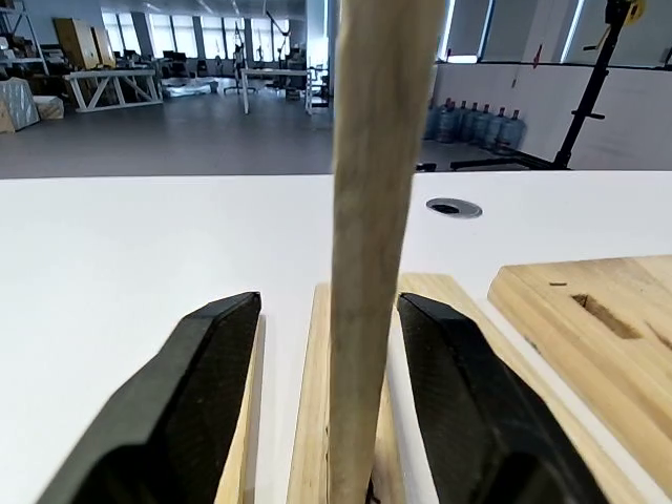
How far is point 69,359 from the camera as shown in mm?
165

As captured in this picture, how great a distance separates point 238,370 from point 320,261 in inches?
6.76

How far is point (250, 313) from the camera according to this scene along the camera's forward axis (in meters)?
0.09

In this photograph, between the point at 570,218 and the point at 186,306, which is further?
the point at 570,218

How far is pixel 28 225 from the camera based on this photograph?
11.34 inches

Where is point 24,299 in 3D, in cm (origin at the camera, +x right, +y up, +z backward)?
(-20.0, -1.6, -20.3)

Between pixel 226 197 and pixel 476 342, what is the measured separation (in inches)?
13.51

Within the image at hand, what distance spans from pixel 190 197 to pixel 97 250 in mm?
123

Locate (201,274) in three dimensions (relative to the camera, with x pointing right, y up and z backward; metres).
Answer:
(-0.098, 0.000, -0.232)

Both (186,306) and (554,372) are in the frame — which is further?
(186,306)

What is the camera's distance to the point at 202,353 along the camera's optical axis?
0.214 ft

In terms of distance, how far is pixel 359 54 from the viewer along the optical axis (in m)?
0.04

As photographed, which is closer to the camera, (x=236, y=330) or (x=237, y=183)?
(x=236, y=330)

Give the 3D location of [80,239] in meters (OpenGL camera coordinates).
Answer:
(-0.215, 0.030, -0.270)

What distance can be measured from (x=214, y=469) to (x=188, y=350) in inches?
1.05

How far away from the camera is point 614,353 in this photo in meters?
0.14

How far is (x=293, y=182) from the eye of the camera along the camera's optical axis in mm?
411

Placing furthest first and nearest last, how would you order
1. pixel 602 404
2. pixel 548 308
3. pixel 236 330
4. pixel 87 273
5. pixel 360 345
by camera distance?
pixel 87 273
pixel 548 308
pixel 602 404
pixel 236 330
pixel 360 345

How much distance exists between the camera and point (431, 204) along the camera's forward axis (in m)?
0.36

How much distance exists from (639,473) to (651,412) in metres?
0.03

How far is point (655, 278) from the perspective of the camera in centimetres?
19.5

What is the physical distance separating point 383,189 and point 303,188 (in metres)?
0.36

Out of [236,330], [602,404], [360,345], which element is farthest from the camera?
[602,404]
